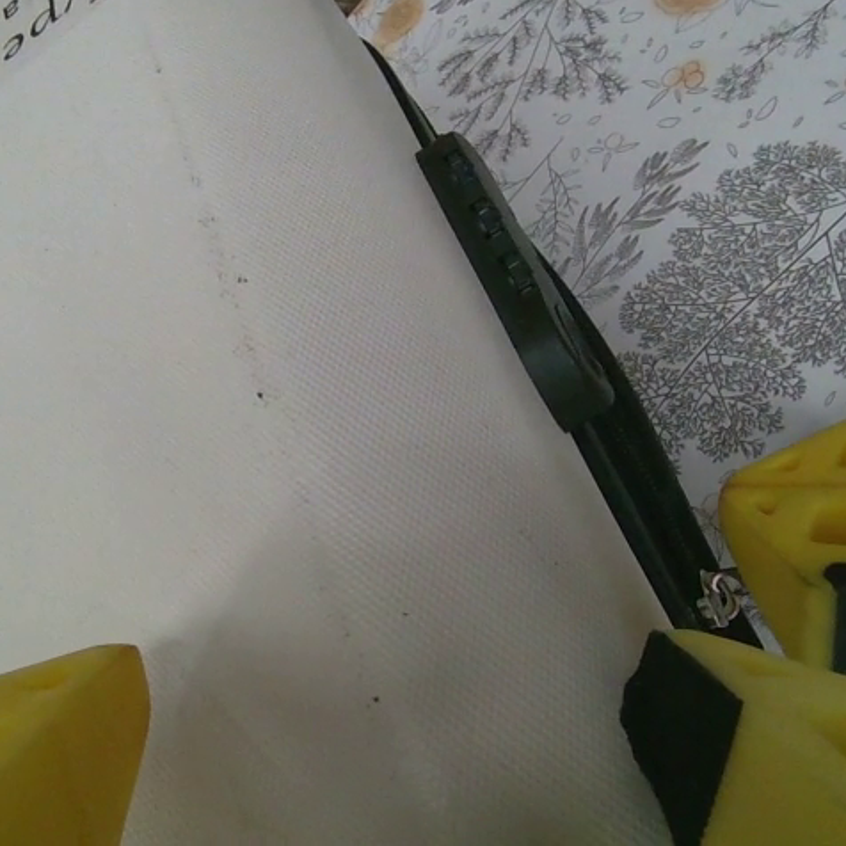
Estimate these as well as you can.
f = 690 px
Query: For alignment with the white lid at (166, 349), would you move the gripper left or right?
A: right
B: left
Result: B
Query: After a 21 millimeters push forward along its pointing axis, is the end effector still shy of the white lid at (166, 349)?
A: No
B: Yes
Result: B
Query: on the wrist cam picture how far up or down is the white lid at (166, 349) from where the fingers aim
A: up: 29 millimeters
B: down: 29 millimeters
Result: A
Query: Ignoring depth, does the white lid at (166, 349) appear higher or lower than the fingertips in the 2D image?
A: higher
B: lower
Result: A
